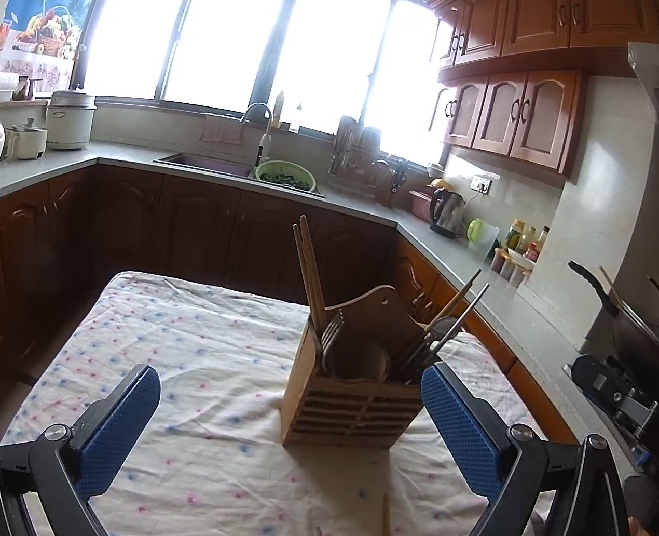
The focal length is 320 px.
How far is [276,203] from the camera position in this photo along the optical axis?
135.2cm

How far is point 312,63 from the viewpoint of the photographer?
176.6 cm

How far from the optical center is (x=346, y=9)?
1633mm

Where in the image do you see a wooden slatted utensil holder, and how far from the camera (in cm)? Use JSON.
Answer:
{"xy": [349, 413], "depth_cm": 31.0}

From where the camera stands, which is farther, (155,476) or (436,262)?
(436,262)

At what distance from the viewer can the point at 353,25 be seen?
1692 millimetres

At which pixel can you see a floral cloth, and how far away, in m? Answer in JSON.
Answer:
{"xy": [199, 348], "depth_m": 0.412}

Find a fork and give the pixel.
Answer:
(331, 335)

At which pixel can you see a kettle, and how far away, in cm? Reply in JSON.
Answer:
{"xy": [447, 210], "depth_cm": 154.4}

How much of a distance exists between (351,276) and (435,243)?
1.450 feet

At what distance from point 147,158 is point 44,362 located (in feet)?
3.457

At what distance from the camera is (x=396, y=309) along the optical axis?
0.342 meters

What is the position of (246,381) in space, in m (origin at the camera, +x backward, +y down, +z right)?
(-0.389, 0.148, -0.105)

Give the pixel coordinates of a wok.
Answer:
[640, 336]

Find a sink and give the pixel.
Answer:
(204, 164)

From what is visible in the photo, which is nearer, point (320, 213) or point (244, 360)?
point (244, 360)

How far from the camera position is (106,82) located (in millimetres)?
1522

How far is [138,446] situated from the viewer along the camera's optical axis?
243 mm

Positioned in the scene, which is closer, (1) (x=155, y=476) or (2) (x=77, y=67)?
(1) (x=155, y=476)

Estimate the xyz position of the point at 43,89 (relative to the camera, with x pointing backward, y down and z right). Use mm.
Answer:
(-1108, -1113, -1661)

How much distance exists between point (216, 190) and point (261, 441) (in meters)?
1.176

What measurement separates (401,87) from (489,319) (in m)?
1.769

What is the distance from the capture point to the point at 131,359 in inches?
13.50
